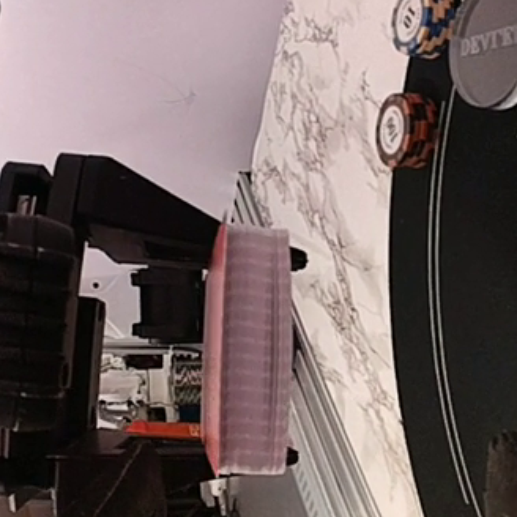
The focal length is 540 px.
- tool tip to the round grey disc along axis (meters): 0.17
- the round grey disc offset from gripper (L/R) (meters; positive means right): 0.08
